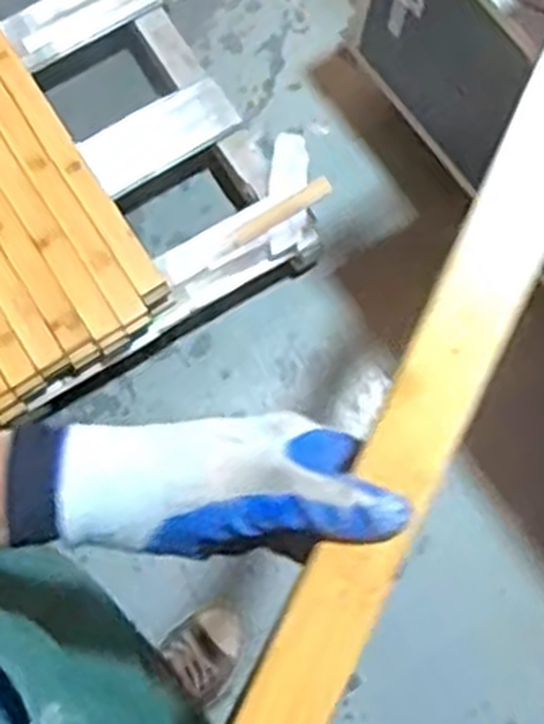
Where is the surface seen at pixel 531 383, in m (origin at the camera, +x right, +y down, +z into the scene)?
(0.455, 0.031, 1.659)

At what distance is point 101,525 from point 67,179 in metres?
0.966

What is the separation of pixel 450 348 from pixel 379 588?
12.0 cm

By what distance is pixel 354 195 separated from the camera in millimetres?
1625

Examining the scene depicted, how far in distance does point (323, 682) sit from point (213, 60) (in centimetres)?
132.0

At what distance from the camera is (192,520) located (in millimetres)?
466

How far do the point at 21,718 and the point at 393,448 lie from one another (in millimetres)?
230

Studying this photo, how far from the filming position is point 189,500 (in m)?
0.465

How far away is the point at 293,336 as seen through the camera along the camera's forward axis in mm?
1507

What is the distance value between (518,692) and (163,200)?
0.909m

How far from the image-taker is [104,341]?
4.312ft

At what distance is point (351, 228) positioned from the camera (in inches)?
62.86

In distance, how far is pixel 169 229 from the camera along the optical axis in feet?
5.026

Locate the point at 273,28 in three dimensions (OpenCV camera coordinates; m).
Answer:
(0.002, -0.603, 1.614)

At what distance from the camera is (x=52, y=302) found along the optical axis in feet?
4.307

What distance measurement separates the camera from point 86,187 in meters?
1.355

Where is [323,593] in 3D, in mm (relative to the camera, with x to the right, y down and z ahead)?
(25, 108, 471)
